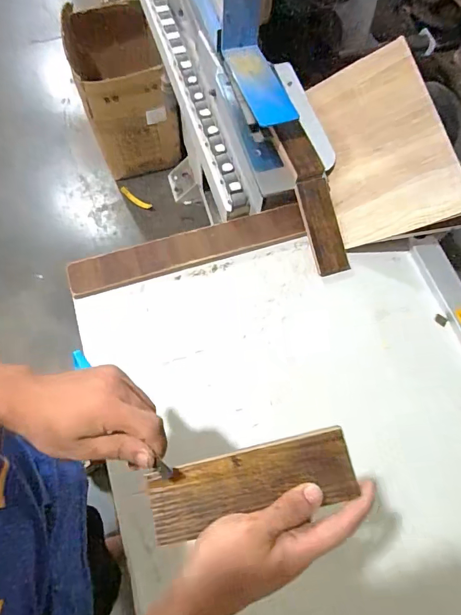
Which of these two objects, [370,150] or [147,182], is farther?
[147,182]

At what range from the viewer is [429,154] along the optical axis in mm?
754

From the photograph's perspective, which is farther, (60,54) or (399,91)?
(60,54)

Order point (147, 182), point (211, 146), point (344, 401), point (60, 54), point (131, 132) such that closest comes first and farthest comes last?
point (344, 401), point (211, 146), point (131, 132), point (147, 182), point (60, 54)

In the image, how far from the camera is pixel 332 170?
0.850m

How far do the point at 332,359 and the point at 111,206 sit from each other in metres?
1.429

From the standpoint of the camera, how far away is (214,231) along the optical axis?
0.813 meters

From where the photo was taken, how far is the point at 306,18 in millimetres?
1123

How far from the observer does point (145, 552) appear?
621mm

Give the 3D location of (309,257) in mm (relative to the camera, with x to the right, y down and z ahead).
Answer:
(155, -100, 819)

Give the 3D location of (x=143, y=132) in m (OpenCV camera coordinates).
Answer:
(-0.361, -0.727, 1.697)

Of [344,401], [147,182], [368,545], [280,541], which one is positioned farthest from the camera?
[147,182]

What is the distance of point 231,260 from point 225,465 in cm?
50.0

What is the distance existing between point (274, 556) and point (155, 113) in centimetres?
161.3

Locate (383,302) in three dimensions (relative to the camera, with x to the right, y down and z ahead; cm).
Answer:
(28.9, -1.1, 79.6)

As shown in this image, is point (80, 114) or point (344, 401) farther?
point (80, 114)

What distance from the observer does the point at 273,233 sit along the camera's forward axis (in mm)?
834

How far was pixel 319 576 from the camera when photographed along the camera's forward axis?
0.636m

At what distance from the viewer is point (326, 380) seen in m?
0.763

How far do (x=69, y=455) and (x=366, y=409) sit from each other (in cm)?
55.2

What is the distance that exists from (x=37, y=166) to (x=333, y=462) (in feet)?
7.095

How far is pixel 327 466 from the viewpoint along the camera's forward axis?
1.210 feet

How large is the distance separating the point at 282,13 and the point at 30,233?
4.581 feet
